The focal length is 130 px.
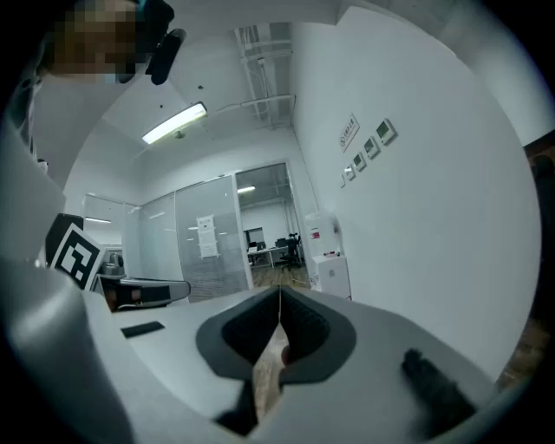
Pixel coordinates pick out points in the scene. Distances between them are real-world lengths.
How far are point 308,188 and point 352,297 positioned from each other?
150.7 cm

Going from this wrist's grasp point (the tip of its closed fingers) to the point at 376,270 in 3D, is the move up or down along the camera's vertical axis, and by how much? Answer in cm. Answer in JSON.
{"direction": "down", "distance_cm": 25.1}

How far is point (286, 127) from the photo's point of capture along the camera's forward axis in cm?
215.3

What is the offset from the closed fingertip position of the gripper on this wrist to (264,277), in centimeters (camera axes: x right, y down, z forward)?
(-46.2, 167.2, 379.2)

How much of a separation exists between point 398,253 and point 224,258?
2.10 m

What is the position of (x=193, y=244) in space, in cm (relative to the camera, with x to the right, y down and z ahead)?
(-148.2, 36.9, 200.9)

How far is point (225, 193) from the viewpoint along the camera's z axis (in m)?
2.08

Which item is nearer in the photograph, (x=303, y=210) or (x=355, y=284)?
(x=355, y=284)

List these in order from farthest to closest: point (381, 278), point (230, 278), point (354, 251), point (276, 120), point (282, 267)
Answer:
point (282, 267)
point (276, 120)
point (230, 278)
point (354, 251)
point (381, 278)

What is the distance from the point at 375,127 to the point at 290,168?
1.66 metres

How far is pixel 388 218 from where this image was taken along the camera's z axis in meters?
0.54

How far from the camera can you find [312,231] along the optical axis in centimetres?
127.2

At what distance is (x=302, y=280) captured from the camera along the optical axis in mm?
3079

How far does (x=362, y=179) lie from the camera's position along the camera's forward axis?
68.6 centimetres

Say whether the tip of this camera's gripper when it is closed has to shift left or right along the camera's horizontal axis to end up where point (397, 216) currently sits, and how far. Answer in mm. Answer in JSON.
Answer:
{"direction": "right", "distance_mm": 543}

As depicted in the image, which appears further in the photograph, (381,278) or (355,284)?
(355,284)

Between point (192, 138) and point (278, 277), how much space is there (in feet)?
13.82

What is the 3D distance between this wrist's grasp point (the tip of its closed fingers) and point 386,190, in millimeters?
697

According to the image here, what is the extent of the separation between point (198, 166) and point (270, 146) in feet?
4.69

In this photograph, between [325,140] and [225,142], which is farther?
[225,142]

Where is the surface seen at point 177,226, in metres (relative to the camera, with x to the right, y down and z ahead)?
(-1.898, 0.075, 2.066)

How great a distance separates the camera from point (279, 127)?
2164mm

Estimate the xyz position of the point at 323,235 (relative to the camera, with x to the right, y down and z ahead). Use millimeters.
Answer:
(415, 120, 1200)

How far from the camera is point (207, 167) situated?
7.091ft

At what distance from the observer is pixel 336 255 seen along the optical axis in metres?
1.18

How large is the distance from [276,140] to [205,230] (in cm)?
198.0

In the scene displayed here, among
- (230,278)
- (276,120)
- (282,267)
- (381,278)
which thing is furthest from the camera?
(282,267)
